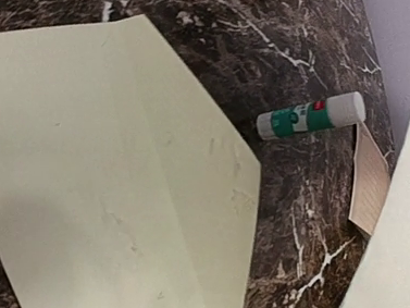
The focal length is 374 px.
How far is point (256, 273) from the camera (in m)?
0.278
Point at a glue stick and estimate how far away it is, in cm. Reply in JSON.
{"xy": [310, 117], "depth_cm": 26.8}
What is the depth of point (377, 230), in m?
0.133
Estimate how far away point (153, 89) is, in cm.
23.1
